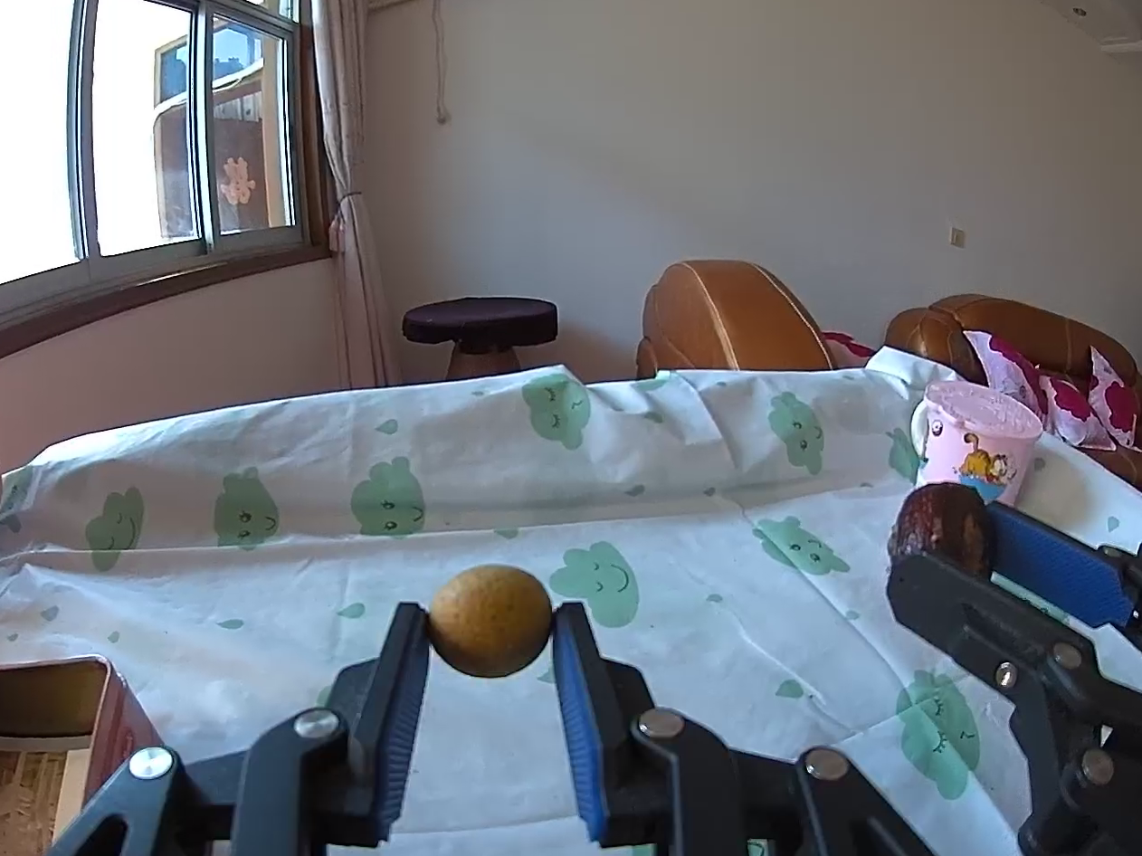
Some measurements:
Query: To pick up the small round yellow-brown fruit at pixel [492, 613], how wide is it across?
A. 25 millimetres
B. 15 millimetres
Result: A.
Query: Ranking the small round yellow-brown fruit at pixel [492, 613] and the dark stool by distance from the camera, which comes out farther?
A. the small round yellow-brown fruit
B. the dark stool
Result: B.
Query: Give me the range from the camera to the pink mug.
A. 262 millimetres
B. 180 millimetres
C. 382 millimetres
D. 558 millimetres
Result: A.
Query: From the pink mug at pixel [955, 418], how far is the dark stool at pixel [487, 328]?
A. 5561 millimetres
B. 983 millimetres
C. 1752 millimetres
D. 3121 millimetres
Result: C.
